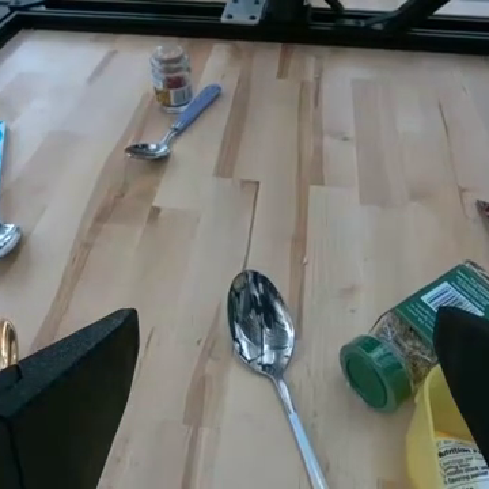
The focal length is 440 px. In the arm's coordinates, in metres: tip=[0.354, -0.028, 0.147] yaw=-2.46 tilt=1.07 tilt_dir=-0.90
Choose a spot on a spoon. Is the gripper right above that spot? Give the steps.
Spoon: pixel (260, 319)
Spot straight below the gripper: below the picture
Error right in the picture ≈ -0.001 m
Error up in the picture ≈ 0.091 m
Picture right, in the arm's axes = (cos(yaw), sin(yaw)) = (cos(-2.46), sin(-2.46)) = (-0.777, -0.630)
Picture up, in the arm's axes = (-sin(yaw), cos(yaw)) = (0.630, -0.777)
Move = error right × picture right + error up × picture up = -0.001 × (-0.777, -0.630) + 0.091 × (0.630, -0.777) = (0.058, -0.070) m
Goal = tip + move = (0.354, -0.028) + (0.058, -0.070) = (0.412, -0.098) m
Distance to move = √(0.058² + (-0.070)²) = 0.091 m
Lined up (within 0.02 m)? 0.091 ≥ 0.02, so no
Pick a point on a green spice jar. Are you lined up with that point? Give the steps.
Green spice jar: pixel (389, 360)
Spot straight below the gripper: below the picture
Error right in the picture ≈ 0.068 m
Error up in the picture ≈ 0.055 m
Picture right, in the arm's axes = (cos(yaw), sin(yaw)) = (cos(-2.46), sin(-2.46)) = (-0.777, -0.630)
Picture up, in the arm's axes = (-sin(yaw), cos(yaw)) = (0.630, -0.777)
Move = error right × picture right + error up × picture up = 0.068 × (-0.777, -0.630) + 0.055 × (0.630, -0.777) = (-0.018, -0.086) m
Goal = tip + move = (0.354, -0.028) + (-0.018, -0.086) = (0.336, -0.114) m
Distance to move = √((-0.018)² + (-0.086)²) = 0.088 m
Lined up (within 0.02 m)? 0.088 ≥ 0.02, so no
